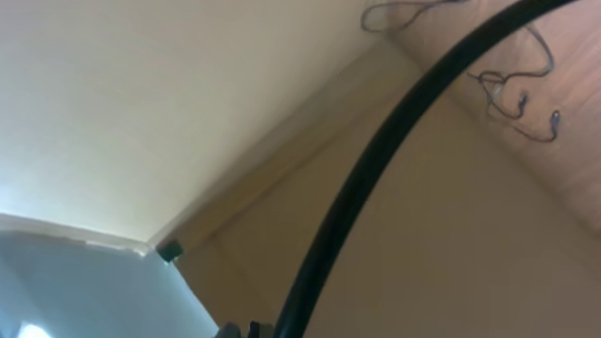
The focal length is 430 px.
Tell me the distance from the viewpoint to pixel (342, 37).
Approximately 0.910 metres.
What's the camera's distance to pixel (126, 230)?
Estimated at 0.984 metres.
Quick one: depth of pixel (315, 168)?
That's 1.029 metres.
